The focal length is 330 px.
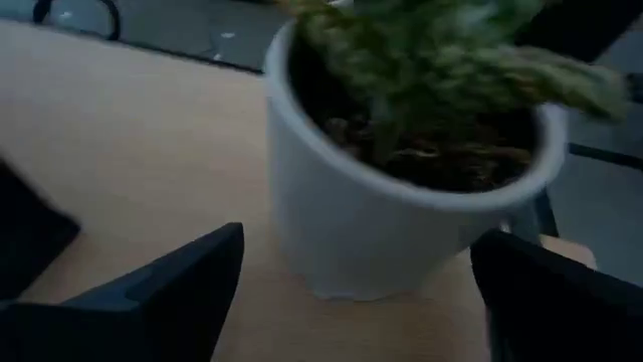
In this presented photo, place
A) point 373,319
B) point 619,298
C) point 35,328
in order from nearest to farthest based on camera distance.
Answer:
point 35,328, point 619,298, point 373,319

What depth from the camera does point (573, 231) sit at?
124.5cm

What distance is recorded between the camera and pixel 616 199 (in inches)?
53.58

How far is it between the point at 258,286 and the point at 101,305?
0.118 metres

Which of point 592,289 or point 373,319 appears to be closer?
point 592,289

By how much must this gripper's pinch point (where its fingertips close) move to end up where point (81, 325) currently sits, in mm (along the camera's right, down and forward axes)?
(-44, 1, -64)

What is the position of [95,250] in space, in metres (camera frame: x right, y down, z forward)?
(-0.113, 0.034, 0.161)

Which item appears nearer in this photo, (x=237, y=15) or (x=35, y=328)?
(x=35, y=328)

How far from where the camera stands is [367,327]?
16.9 cm

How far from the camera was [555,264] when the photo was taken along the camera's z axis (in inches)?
2.89

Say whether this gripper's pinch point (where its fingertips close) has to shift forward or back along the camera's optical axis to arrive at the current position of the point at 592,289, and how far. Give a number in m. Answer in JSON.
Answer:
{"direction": "back", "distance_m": 0.046}

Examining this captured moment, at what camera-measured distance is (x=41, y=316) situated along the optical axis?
4.0 cm

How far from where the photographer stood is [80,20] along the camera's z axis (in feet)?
4.672

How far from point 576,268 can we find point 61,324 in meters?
0.096

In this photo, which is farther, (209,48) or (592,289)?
(209,48)

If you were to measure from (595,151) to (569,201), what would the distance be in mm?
383

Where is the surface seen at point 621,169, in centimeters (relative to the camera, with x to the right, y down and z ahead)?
(135.3, -5.6, 146.2)

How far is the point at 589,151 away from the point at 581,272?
185.2 cm

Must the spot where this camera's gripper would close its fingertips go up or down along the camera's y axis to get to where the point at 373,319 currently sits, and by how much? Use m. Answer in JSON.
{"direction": "down", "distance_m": 0.054}

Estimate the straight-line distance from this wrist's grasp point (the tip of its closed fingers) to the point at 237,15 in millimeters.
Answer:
1843

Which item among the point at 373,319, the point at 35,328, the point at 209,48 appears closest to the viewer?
the point at 35,328

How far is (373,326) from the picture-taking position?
0.556ft

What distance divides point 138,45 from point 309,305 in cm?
162.8

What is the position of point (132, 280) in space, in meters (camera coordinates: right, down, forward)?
(-0.039, 0.020, 0.067)

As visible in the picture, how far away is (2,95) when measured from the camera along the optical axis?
18.8 centimetres

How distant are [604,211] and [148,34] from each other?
6.919ft

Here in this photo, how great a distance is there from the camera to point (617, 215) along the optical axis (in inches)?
51.79
